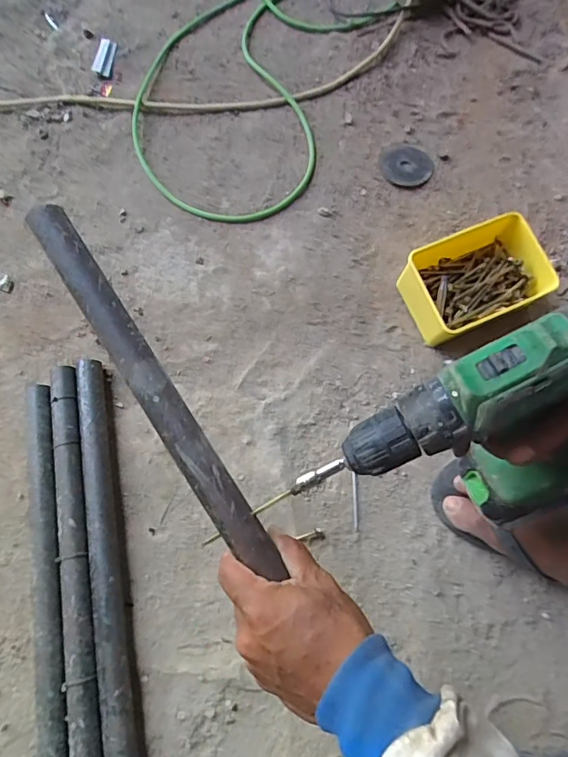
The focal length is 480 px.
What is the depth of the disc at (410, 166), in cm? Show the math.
Endpoints: (379, 165), (434, 165)
True span ≈ 8.0 cm
Span in the image = 434 − 379 = 55 px
Depth = focal length × true span ÷ span in the image = 480 × 8.0 ÷ 55 = 69.8 cm
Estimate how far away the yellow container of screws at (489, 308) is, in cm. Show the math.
Endpoints: (406, 306), (541, 246)
True span ≈ 18.4 cm
Span in the image = √((541 − 406)² + (306 − 246)²) = 148 px
Depth = focal length × true span ÷ span in the image = 480 × 18.4 ÷ 148 = 59.7 cm
